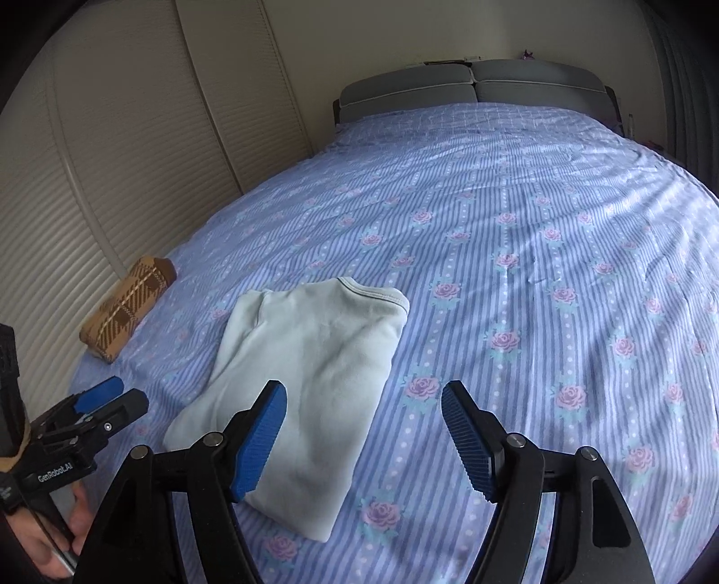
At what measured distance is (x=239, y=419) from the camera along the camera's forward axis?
0.286 ft

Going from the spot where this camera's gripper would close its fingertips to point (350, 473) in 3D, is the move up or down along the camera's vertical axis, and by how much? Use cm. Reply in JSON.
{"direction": "down", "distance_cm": 6.0}

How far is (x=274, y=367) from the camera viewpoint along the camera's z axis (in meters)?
0.215

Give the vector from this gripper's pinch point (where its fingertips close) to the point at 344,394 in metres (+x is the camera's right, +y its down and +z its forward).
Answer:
(-0.014, 0.021, 0.052)

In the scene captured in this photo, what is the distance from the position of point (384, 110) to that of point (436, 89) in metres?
0.346

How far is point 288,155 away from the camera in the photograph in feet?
5.974

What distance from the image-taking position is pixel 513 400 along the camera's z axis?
5.69 inches

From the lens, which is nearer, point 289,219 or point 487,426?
point 487,426

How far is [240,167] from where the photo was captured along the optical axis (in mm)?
1446

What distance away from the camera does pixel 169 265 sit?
0.454 metres

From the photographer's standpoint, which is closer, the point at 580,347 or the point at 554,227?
the point at 580,347

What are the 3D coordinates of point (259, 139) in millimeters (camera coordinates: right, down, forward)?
(-710, -1165, 1540)

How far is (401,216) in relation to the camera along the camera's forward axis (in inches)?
13.10

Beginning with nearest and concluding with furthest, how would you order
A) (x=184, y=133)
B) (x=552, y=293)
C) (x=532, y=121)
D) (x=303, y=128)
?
1. (x=552, y=293)
2. (x=532, y=121)
3. (x=184, y=133)
4. (x=303, y=128)

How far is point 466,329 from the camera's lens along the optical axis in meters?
0.194

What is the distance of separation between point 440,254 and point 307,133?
90.60 inches

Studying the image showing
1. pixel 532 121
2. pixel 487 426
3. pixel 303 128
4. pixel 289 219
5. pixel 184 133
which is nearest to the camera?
pixel 487 426

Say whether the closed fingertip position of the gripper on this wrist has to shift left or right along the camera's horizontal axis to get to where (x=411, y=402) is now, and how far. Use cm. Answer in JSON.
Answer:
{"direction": "right", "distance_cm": 2.9}

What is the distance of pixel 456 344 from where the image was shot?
188mm

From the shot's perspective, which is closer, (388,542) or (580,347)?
(388,542)

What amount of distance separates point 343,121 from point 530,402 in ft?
6.209

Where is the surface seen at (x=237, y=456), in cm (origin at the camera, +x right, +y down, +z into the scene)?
(-3.8, 4.4, 6.9)

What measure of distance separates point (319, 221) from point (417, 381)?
0.292 m

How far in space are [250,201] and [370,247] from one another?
0.627m

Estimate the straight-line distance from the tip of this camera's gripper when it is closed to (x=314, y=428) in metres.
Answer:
0.068

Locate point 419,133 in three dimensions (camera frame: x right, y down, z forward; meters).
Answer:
(0.223, -0.699, 0.923)

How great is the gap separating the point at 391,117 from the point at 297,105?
1134 mm
